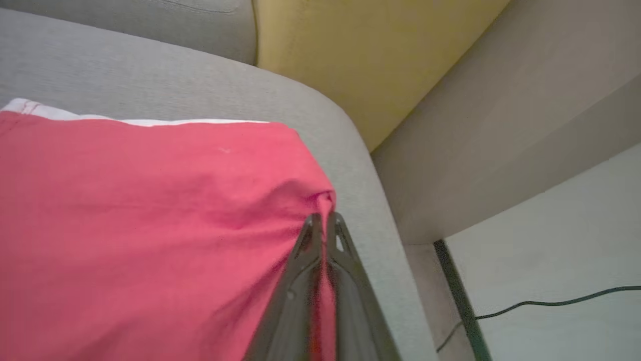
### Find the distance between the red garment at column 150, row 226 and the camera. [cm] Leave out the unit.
12.3

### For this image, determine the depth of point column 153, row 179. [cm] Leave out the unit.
13.6

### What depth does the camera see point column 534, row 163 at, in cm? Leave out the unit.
37.9

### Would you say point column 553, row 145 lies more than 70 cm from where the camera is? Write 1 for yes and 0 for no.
0

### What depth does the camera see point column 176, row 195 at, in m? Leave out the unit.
0.135

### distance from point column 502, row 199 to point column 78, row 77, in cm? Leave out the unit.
62.7

